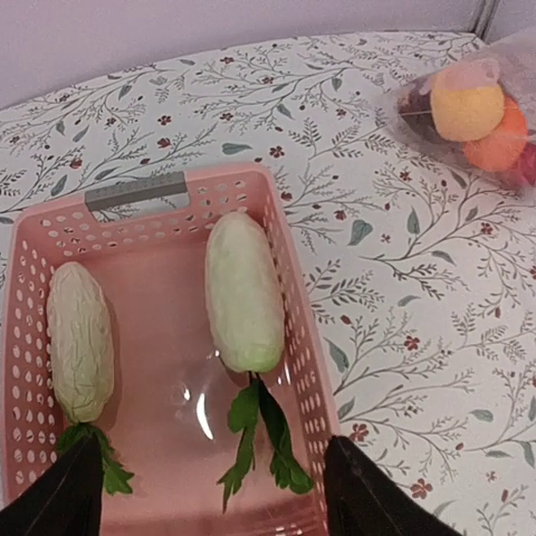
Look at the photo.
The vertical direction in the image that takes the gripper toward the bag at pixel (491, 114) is up.
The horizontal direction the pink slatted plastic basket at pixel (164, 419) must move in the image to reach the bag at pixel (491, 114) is right.
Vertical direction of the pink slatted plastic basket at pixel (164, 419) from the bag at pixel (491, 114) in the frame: down
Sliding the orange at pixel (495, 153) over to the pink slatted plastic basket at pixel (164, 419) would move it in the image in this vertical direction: down.
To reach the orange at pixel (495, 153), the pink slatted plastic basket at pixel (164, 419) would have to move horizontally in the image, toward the right.
